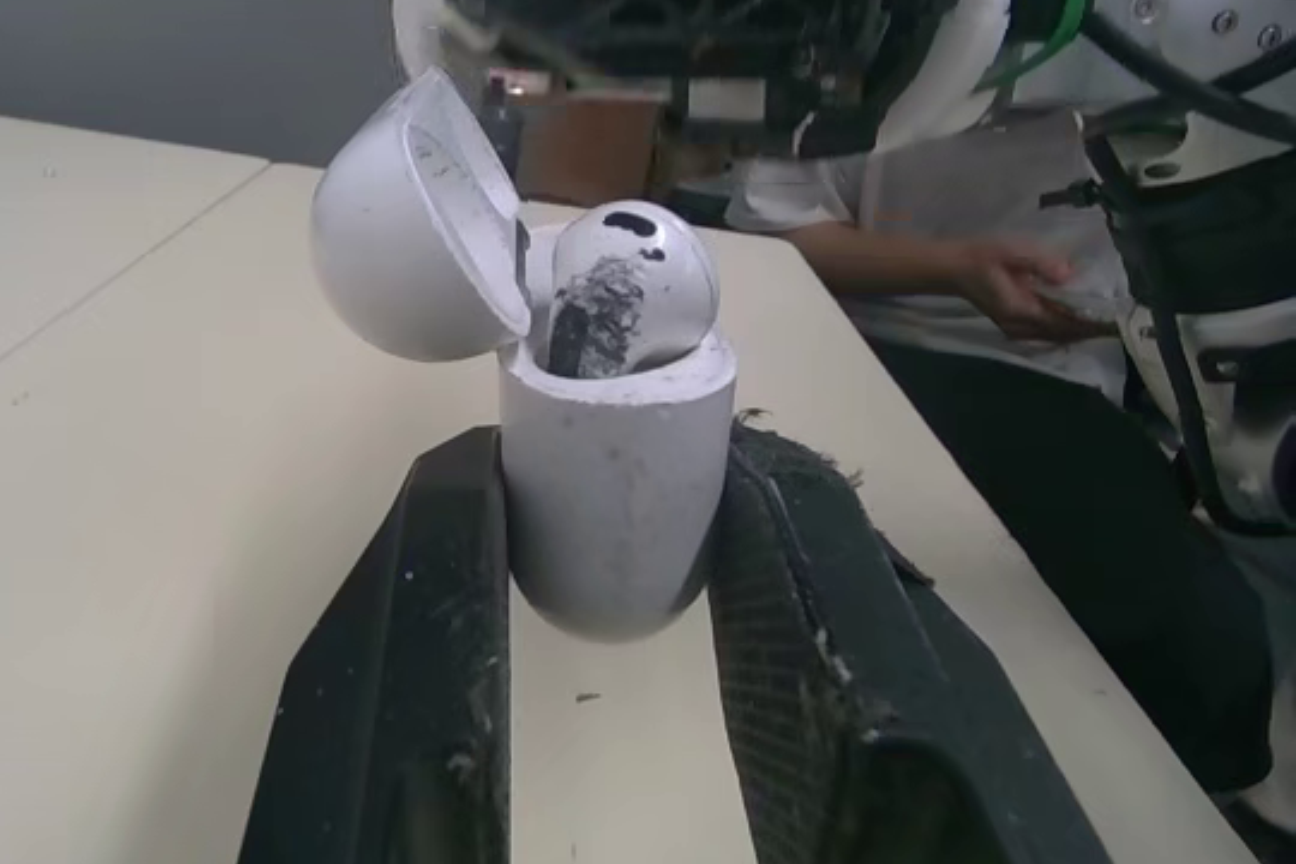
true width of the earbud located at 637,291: 14mm.
